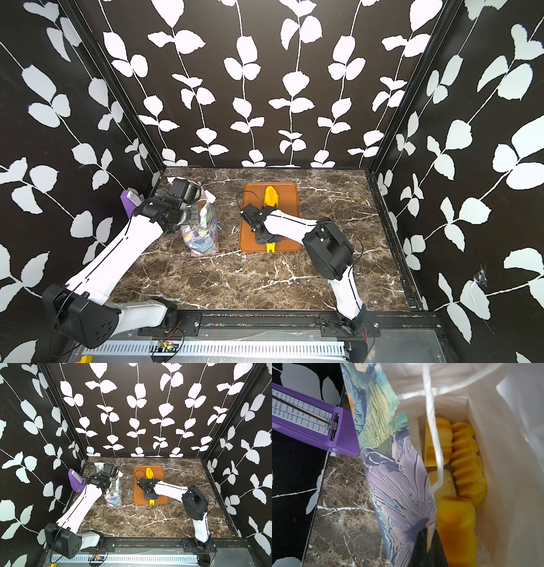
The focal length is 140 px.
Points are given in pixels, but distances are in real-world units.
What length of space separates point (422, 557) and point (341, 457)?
0.352 m

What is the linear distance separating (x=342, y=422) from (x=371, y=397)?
0.252m

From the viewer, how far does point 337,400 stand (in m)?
0.444

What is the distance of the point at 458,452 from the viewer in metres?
0.215

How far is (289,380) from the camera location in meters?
0.328

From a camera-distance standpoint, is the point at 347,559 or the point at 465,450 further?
the point at 347,559

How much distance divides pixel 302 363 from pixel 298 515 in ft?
1.147

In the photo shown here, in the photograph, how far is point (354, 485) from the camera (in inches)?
13.79

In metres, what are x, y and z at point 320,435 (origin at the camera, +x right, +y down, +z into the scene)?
(-0.167, -0.055, 0.289)

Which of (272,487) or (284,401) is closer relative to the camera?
(284,401)

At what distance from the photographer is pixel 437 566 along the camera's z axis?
66 mm

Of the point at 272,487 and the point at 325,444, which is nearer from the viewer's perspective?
the point at 325,444

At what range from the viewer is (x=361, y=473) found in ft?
1.142

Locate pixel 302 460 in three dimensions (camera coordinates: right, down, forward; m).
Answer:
(-0.263, -0.012, 0.386)

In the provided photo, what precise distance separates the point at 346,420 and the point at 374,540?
0.824 feet

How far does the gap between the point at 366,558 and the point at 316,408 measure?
301mm

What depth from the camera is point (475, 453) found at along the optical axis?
0.676 feet

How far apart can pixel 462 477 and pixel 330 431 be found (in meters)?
0.271

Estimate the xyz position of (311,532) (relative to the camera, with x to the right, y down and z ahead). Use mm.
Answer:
(-227, 151, 372)

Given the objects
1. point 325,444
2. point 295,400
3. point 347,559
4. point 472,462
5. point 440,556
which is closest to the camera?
point 440,556

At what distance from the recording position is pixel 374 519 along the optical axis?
0.326m

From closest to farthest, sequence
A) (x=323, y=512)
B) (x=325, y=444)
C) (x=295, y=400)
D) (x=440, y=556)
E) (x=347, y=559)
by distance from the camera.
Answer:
(x=440, y=556), (x=295, y=400), (x=325, y=444), (x=347, y=559), (x=323, y=512)

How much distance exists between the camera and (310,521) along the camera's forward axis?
436 mm
